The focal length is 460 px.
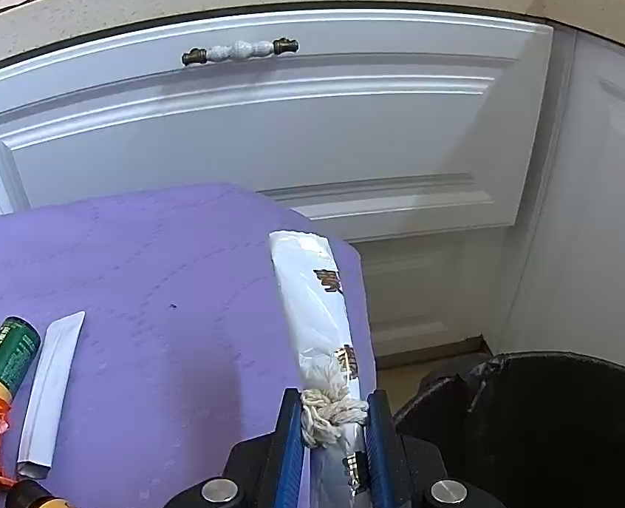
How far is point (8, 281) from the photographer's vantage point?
0.820 ft

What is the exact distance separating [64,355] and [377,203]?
47.3 centimetres

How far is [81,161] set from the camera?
0.485 m

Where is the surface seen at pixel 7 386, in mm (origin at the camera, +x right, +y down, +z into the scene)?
(-140, 56, 167)

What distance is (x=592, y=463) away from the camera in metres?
0.280

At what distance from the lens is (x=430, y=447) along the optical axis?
0.090m

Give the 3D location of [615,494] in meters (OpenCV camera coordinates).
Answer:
(0.241, 0.187, 0.265)

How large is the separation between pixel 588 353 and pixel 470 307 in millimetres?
284

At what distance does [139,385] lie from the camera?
0.596 ft

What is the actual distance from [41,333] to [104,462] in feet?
0.311

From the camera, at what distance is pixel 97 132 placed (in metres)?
0.470

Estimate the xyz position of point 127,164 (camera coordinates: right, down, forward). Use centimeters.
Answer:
(-21.8, -10.8, 50.0)

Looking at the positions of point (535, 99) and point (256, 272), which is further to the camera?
point (535, 99)

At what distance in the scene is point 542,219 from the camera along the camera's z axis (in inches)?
24.60

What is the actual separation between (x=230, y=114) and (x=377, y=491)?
472 mm

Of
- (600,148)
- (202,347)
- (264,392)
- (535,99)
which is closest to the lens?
(264,392)

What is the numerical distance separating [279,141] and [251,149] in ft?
0.111

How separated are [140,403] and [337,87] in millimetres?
421

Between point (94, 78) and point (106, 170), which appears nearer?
point (94, 78)

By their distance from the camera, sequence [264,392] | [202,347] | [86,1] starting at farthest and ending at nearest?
[86,1]
[202,347]
[264,392]

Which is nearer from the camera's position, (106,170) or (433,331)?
(106,170)

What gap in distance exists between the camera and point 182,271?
24.8 centimetres

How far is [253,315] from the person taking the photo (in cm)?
21.8
